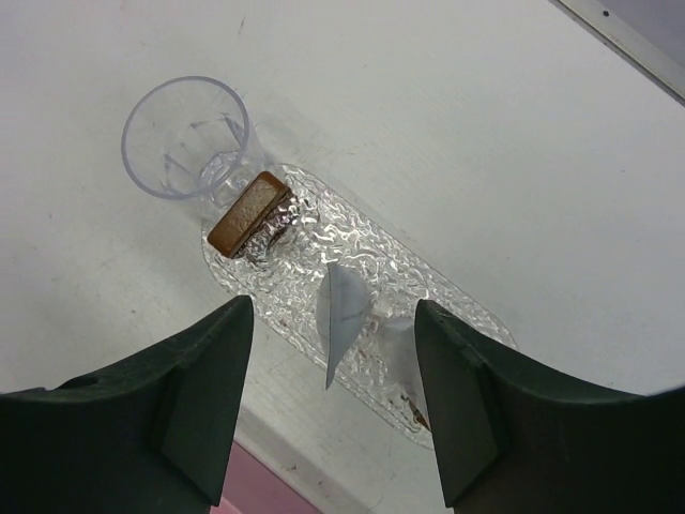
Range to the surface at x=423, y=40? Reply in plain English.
The surface at x=423, y=40 lies at roughly 35.7 cm from the camera.
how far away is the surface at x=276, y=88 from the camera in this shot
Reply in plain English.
Along the camera's viewing axis, the surface at x=276, y=88 is 35.7 cm out.
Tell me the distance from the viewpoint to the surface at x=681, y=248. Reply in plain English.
The camera is separated from the surface at x=681, y=248 by 33.4 cm.
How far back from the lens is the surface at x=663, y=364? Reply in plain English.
The surface at x=663, y=364 has a depth from the camera of 32.7 cm.
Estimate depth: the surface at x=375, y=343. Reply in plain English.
The camera sees the surface at x=375, y=343 at a depth of 33.1 cm.
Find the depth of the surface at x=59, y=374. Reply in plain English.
Judging by eye, the surface at x=59, y=374 is 34.1 cm from the camera.
